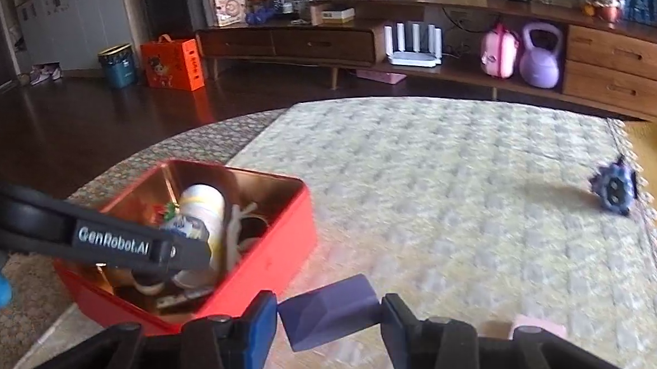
### How wide must the gripper open to fit around the purple block? Reply in plain English.
My estimate is 1.8 cm.

### How far from the camera would you say the red box is? Reply in plain English.
33.1 cm from the camera.

### How long do you think the purple block is? Reply in plain English.
3.3 cm, roughly.

### Tell me how far into the scene the purple block sits, measured from the camera. Reply in plain English.
The camera is 13.3 cm from the purple block.

